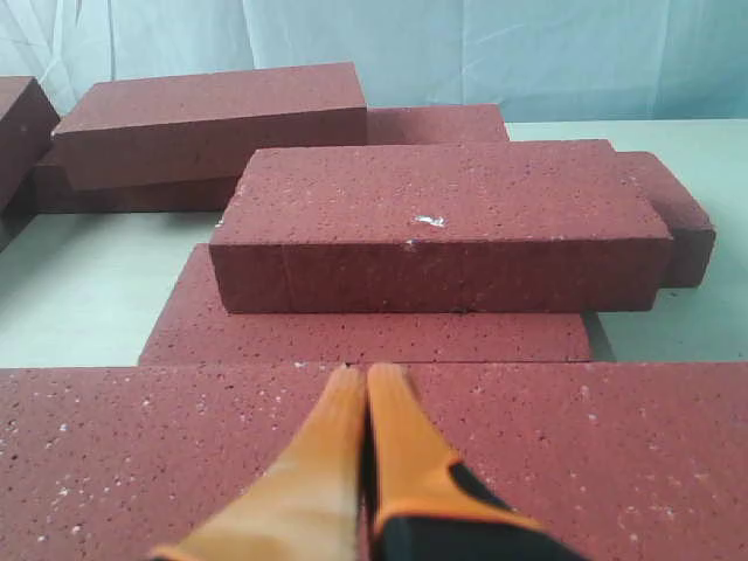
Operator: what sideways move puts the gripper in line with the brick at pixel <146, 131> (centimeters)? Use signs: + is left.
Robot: +16.5
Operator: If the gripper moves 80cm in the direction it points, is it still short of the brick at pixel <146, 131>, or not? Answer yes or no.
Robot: no
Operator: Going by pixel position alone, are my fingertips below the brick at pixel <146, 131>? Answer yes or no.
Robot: yes
